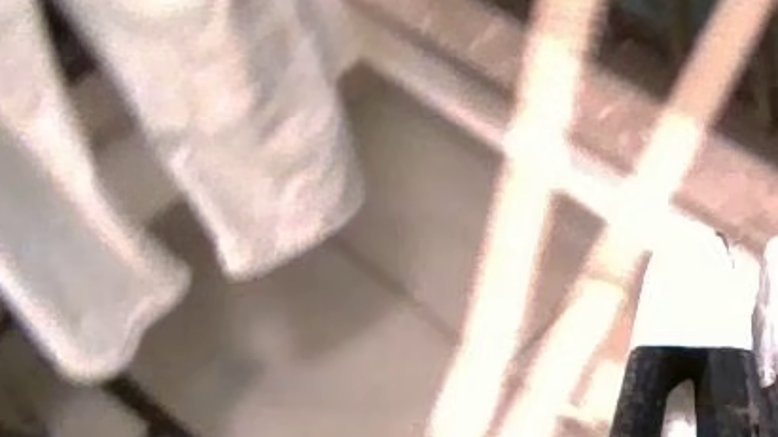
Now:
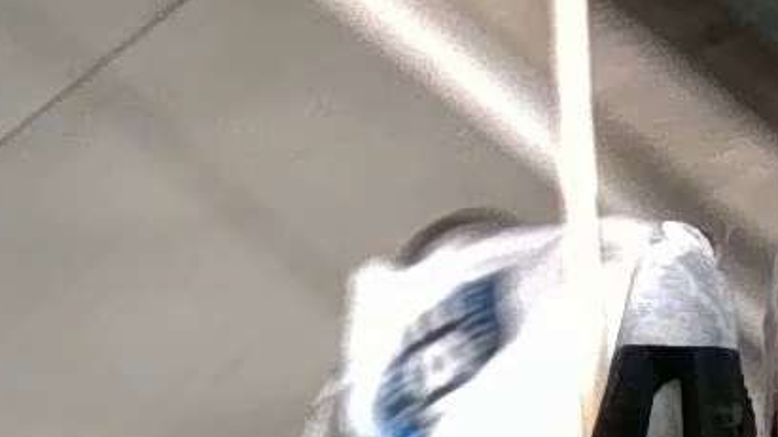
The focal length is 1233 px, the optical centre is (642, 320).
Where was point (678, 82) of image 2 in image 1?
out of view
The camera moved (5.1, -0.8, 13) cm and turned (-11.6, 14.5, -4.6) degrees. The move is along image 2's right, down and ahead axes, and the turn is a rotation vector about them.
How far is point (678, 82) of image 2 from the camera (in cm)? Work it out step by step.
In image 1: out of view, so can't triangulate
Estimated depth ≈ 119.6 cm
